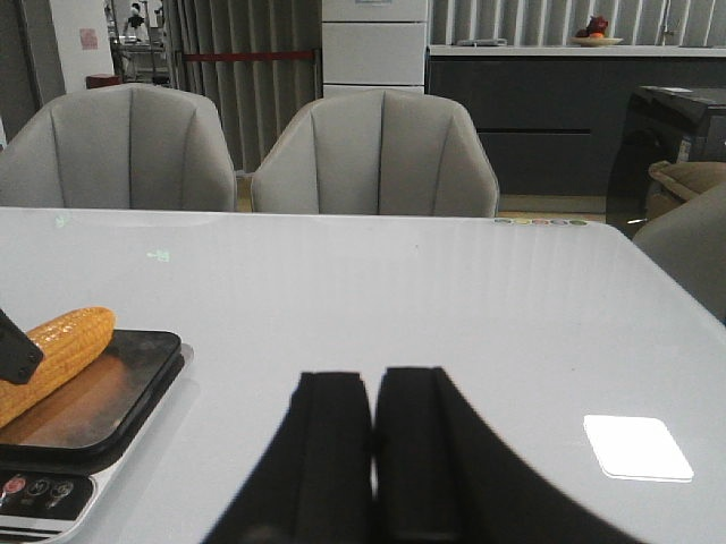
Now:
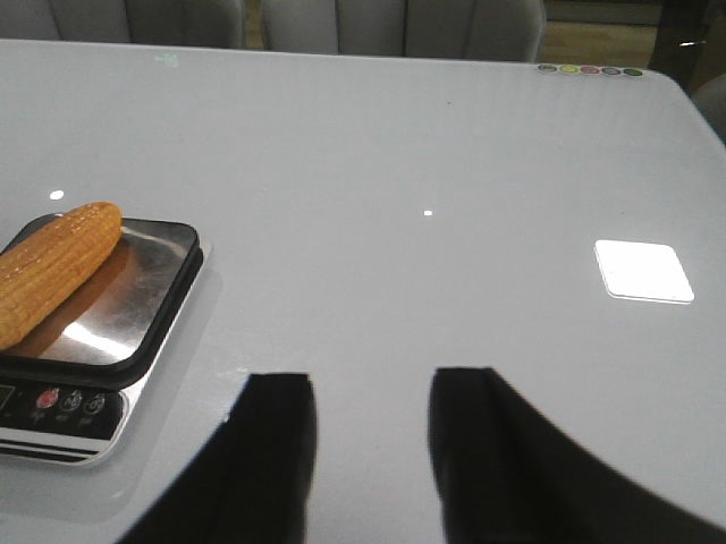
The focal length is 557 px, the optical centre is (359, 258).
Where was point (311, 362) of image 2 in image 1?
hidden
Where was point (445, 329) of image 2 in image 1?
hidden
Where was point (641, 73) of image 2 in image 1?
[586, 223]
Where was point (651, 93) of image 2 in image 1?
[596, 238]
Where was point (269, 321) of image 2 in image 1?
[245, 422]
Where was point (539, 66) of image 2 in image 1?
[496, 219]
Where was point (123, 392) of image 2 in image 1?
[92, 477]
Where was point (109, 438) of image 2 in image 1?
[74, 518]
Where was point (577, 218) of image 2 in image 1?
[540, 332]
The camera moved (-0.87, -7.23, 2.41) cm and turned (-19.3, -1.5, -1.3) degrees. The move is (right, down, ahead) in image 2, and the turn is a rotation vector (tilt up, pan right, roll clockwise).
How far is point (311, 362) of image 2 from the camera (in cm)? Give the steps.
In image 1: hidden, so can't triangulate
Depth ≈ 39.1 cm
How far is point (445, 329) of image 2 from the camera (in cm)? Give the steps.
In image 1: hidden, so can't triangulate
Depth ≈ 41.6 cm
